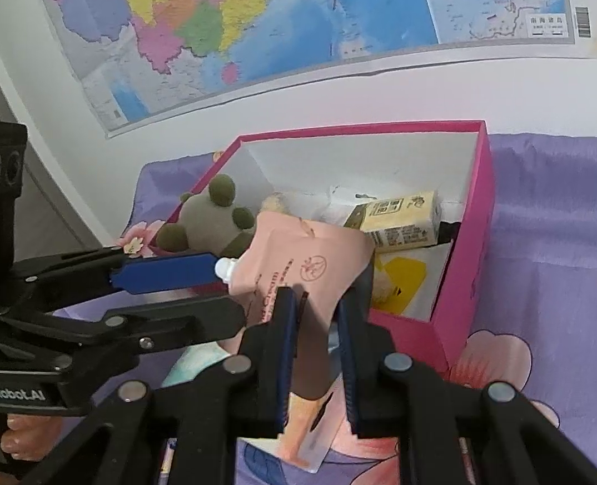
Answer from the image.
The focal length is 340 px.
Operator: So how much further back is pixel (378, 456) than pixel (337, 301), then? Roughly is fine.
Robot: 73 millimetres.
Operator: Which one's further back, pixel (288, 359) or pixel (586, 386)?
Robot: Pixel (586, 386).
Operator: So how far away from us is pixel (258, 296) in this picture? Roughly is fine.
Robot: 143 millimetres.
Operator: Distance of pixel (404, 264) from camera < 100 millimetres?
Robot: No.
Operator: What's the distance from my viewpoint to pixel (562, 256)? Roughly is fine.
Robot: 227 millimetres.
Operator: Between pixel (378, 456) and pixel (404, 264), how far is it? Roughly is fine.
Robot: 139 millimetres.
